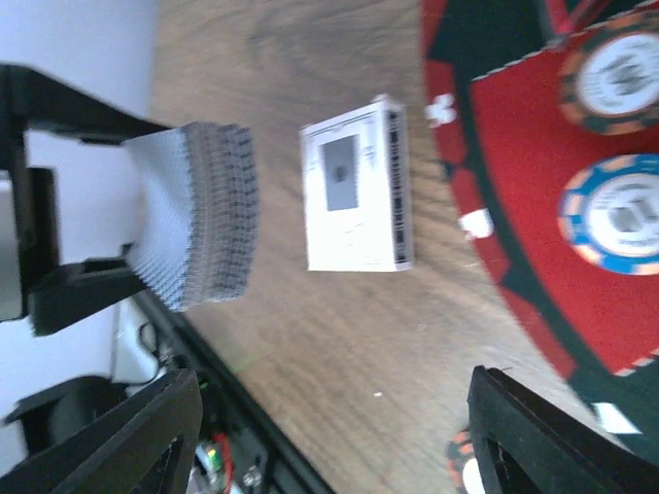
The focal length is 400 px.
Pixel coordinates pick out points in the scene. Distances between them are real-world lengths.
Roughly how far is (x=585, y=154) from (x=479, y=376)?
115 mm

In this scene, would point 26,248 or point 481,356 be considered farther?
point 481,356

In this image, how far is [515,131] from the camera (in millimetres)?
174

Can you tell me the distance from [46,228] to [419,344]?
0.631ft

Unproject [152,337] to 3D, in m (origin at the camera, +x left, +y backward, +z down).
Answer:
(0.222, -0.508, 0.115)

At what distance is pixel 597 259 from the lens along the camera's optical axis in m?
0.140

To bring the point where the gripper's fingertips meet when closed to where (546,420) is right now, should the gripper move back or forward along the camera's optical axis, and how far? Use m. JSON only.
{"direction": "back", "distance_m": 0.030}

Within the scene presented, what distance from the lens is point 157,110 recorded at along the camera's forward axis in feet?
1.511

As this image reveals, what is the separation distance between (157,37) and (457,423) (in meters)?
0.487

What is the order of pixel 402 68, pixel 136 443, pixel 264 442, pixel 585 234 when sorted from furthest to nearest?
pixel 264 442 → pixel 402 68 → pixel 585 234 → pixel 136 443

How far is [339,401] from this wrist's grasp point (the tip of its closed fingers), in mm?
189

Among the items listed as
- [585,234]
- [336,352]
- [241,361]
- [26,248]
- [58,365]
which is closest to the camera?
[585,234]

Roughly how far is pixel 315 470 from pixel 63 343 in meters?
0.489

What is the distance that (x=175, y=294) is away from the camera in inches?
5.50

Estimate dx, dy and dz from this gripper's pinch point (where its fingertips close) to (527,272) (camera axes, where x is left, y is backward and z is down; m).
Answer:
(-0.086, -0.079, -0.023)

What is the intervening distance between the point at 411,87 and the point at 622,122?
10.4 cm

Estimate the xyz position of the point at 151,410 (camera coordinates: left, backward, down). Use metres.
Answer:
(0.031, -0.071, 0.029)

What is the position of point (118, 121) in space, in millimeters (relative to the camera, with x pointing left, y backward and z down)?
(89, -170, -53)

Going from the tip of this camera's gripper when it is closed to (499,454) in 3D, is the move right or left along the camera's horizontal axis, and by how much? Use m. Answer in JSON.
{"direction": "right", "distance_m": 0.033}

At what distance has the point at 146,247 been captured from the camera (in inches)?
6.67

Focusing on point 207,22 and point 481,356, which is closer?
point 481,356

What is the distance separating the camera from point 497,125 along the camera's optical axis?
179 mm

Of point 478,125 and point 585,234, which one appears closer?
point 585,234

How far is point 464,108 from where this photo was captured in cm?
19.0

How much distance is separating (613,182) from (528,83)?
0.059 m

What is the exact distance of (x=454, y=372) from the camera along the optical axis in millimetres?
206

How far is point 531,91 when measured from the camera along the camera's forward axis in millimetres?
168
